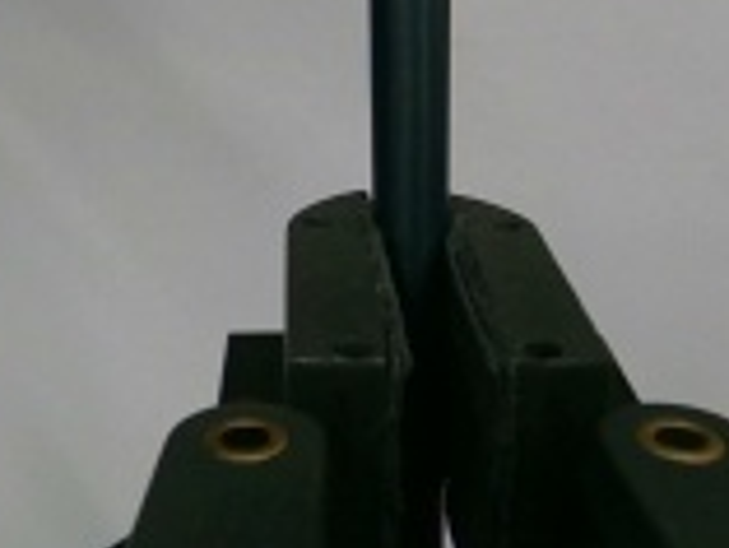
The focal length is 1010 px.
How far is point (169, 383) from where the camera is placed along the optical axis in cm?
20.7

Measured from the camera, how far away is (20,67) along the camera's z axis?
25.8 centimetres

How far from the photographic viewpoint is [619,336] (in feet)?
0.772

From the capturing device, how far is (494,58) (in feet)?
0.963

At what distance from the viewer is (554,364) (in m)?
0.074

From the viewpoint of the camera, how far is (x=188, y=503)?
0.203ft

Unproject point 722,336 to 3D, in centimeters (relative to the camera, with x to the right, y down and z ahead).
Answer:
(8.3, 1.4, 24.1)

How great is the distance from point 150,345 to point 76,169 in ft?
0.179

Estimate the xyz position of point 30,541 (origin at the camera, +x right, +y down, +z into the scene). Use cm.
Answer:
(-6.0, 4.8, 18.1)

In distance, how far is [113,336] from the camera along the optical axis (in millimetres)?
211

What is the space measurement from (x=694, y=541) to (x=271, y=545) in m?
0.025

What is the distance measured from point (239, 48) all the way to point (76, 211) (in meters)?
0.075

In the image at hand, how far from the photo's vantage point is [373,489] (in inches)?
2.97

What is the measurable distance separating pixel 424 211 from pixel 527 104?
20.7 centimetres

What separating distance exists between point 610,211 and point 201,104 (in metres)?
0.109

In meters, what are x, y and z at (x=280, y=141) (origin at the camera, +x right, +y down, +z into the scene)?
(-0.022, -0.034, 0.257)

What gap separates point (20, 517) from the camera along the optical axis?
18.3 cm
